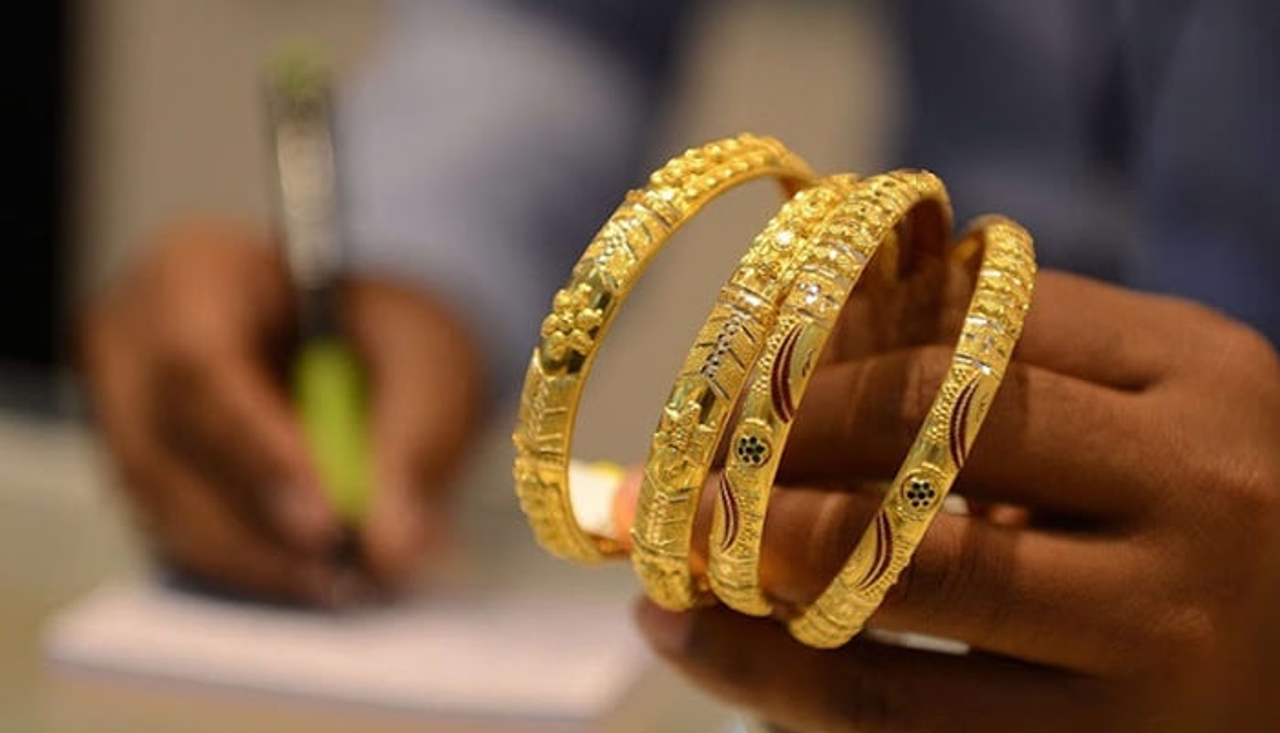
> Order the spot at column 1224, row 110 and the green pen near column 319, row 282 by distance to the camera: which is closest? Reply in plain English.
The spot at column 1224, row 110 is nearer the lens.
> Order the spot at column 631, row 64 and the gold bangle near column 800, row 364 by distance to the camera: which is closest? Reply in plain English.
The gold bangle near column 800, row 364 is nearer the lens.
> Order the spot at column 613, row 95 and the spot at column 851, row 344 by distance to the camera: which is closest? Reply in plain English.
The spot at column 851, row 344 is nearer the lens.
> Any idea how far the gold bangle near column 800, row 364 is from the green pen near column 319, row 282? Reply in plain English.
Best guess: 0.285 m.
